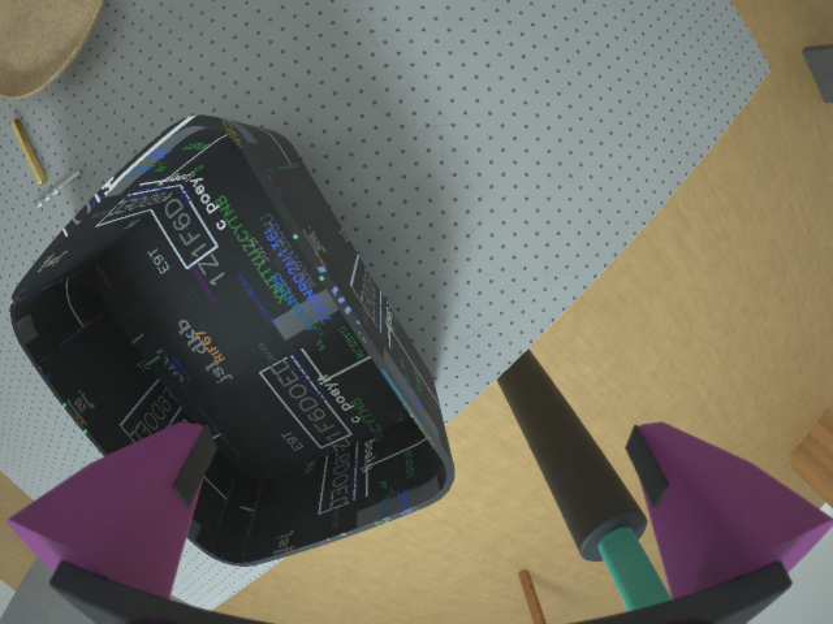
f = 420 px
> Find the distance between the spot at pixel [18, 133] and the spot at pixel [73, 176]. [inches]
3.1
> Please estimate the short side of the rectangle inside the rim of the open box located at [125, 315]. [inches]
7.6
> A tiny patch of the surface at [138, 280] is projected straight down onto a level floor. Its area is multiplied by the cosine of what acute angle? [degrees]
0
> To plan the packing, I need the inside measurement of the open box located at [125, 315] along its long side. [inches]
9.5
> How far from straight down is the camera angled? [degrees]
21
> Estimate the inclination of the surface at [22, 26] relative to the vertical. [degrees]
90
